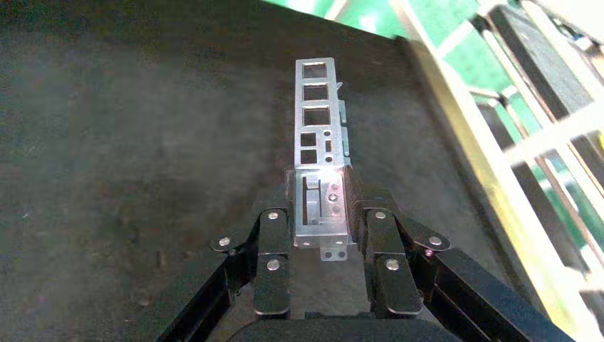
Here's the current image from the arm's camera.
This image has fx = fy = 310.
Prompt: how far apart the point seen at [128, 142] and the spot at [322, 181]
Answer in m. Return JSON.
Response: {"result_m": 0.109}

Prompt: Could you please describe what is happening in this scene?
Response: A black two-fingered gripper is reaching in from the bottom of the view, with a long, narrow metal piece with several cut-out openings between its fingertips. Beneath it is a dark, worn-looking surface. At the upper right there is a pale edge, with metal bars and a green floor beyond it.

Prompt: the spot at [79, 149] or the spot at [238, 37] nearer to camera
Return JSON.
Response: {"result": "spot at [79, 149]"}

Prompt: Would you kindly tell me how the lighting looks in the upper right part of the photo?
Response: It is bright there, with some areas looking washed out.

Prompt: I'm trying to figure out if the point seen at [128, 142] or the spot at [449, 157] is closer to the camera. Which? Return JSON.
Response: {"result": "point seen at [128, 142]"}

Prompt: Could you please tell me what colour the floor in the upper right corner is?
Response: The floor there is green.

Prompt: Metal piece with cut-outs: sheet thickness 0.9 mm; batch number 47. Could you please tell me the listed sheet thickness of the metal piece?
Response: 0.9 mm

